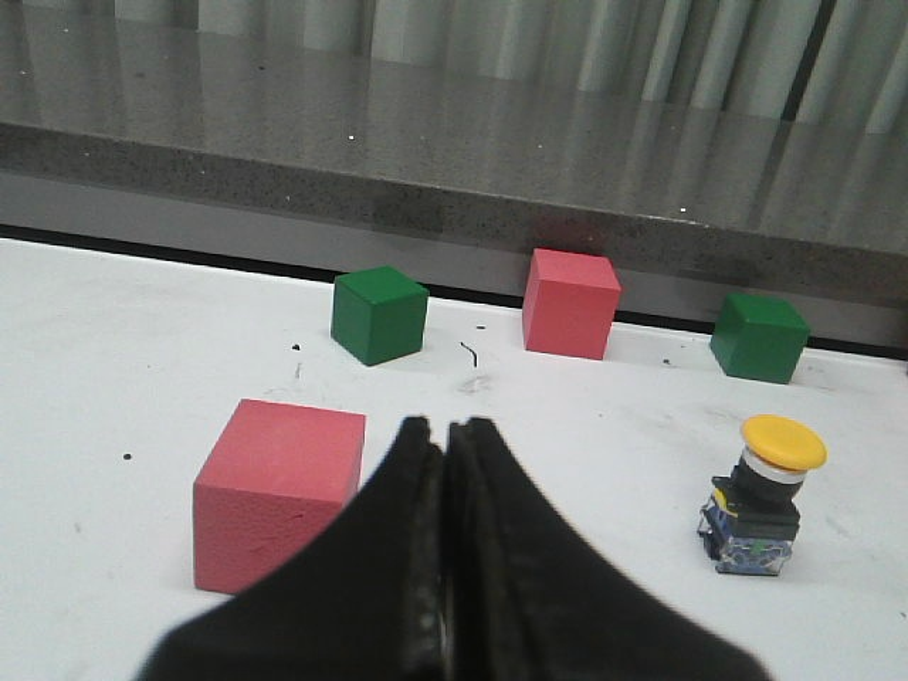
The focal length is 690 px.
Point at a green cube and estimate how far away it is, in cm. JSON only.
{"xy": [379, 317], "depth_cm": 46.1}
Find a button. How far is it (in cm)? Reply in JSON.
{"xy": [765, 491], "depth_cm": 33.7}
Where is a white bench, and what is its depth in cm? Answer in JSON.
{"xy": [115, 342], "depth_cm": 46.0}
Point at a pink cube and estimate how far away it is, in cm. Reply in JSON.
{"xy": [277, 490], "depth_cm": 27.2}
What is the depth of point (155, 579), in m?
0.301
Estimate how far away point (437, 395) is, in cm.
45.7
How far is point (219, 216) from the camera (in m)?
0.567
